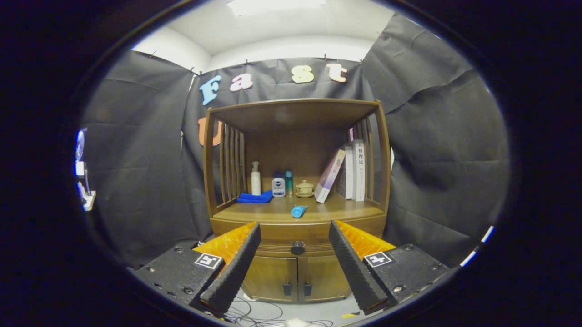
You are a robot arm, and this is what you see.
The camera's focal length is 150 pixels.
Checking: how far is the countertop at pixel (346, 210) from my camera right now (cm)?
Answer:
42.8
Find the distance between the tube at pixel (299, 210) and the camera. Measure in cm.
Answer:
40.2
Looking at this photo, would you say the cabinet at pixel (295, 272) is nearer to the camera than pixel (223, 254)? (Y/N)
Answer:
N
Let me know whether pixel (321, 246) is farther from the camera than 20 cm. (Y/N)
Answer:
Y
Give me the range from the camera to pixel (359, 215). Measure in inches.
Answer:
14.6
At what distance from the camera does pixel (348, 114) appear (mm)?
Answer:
470
